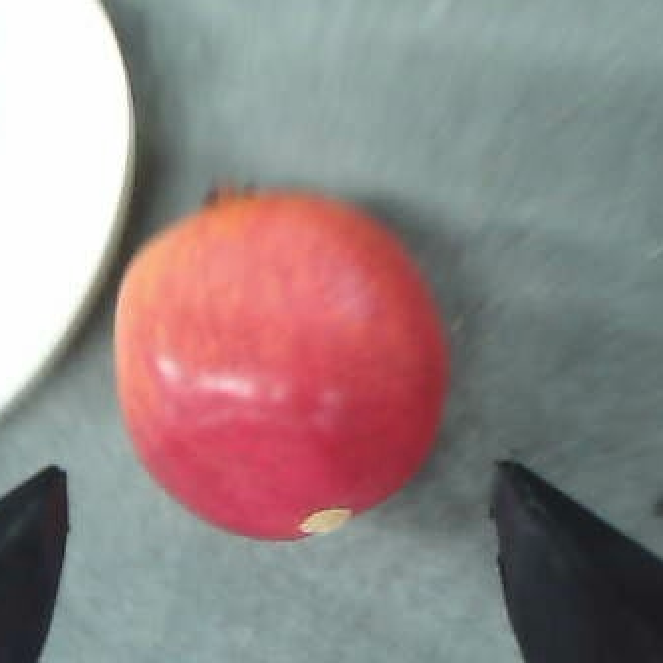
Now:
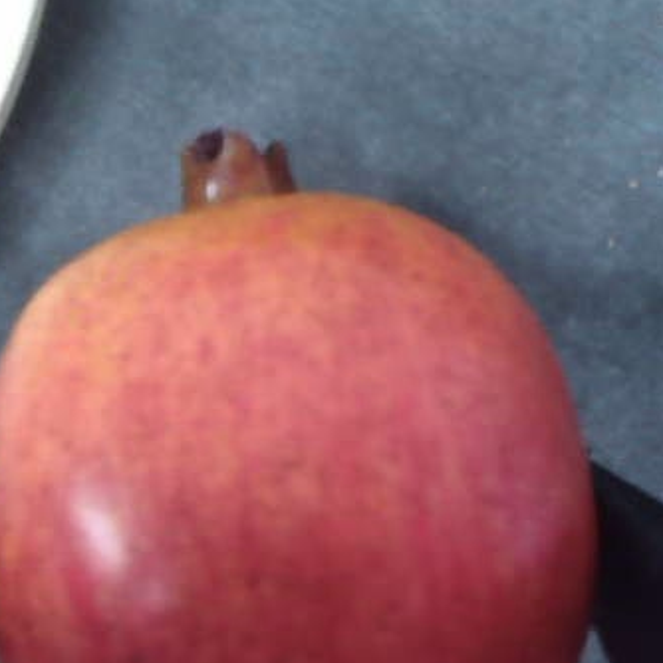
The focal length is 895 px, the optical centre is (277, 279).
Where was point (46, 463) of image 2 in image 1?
[139, 315]
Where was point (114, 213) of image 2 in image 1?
hidden
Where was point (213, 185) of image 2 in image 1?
[215, 207]
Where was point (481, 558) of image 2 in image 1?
[323, 309]
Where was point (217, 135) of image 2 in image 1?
[219, 188]
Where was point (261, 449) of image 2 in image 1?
[220, 280]
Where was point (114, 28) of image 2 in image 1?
[181, 166]
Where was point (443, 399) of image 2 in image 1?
[299, 248]
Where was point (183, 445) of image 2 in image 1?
[189, 287]
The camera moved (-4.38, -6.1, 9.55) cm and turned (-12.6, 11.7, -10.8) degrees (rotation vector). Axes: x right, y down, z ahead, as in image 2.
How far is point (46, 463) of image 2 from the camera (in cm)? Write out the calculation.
Match in image 1: (139, 315)
Lens distortion: small
With the camera's turn undone = (139, 315) rotated by (12.6, -11.7, 10.8) degrees = (-47, 66)
Disparity in y = 66 - 463 = -397 px
Pixels from centre = 66 - 279 = -213 px
Depth = (focal length · move down - pixels from centre · move ahead) / disparity = (895 · (-6.1) - (-213) · 9.55) / (-397) = (-5459.5 - (-2034.15)) / (-397) = -3425.35 / (-397) = 8.6 cm
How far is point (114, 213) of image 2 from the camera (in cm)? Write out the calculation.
Match in image 1: hidden, so can't triangulate
Depth ≈ 16.0 cm
